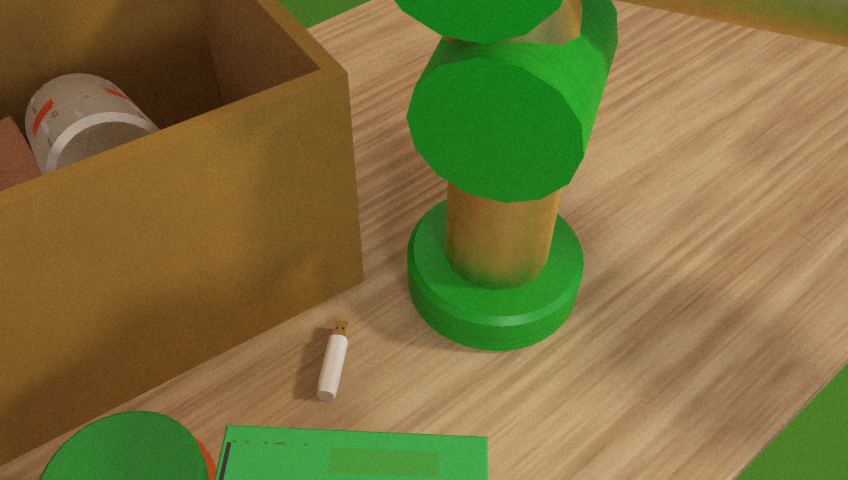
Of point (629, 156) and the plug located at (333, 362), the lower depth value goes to the plug located at (333, 362).
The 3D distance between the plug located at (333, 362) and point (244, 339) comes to sixty-three millimetres.
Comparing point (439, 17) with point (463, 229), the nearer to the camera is point (439, 17).
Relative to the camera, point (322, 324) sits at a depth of four hundred ninety-two millimetres.
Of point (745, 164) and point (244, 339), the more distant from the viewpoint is point (745, 164).
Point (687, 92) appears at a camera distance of six hundred forty-seven millimetres.
